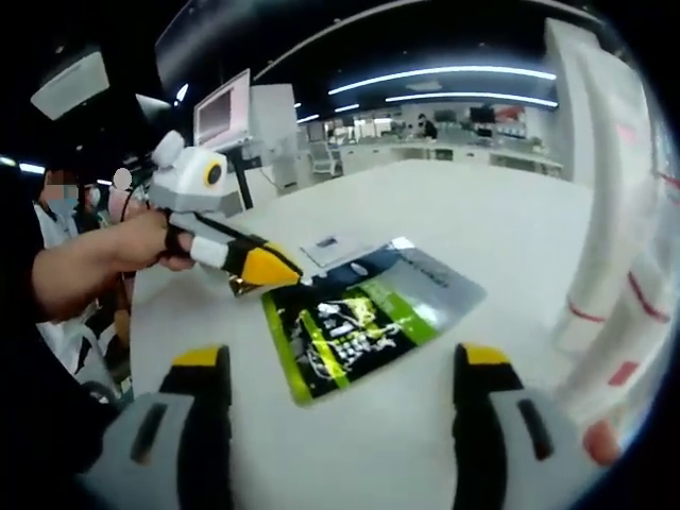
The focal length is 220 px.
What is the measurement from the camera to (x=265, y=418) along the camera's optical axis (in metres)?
0.096

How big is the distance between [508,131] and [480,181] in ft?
14.324

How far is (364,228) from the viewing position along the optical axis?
0.305m

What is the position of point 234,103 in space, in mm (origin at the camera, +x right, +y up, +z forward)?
(-329, 469, 532)

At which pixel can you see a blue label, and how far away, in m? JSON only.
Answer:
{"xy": [335, 249], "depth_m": 0.265}

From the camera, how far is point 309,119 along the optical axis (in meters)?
4.652

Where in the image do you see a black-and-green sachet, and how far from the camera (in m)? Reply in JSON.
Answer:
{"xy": [345, 332], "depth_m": 0.149}

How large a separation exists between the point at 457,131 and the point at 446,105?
582 millimetres

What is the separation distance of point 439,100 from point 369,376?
5.004 m

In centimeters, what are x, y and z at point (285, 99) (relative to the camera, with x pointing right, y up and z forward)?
(-110.4, 314.7, 372.0)

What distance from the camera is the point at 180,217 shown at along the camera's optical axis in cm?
16.3

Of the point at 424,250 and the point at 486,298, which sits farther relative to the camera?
the point at 424,250

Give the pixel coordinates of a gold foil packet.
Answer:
[243, 286]

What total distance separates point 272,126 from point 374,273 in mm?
4582

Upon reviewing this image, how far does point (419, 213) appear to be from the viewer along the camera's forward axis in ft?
1.093

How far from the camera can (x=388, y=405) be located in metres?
0.097

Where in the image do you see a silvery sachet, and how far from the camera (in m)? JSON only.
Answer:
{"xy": [438, 279], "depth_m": 0.182}

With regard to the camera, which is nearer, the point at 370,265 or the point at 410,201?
the point at 370,265

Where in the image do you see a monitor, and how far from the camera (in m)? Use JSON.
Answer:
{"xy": [224, 112], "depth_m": 0.558}

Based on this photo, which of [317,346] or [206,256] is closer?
[317,346]

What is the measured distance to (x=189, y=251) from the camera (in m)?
0.164

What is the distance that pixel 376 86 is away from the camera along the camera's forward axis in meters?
3.765
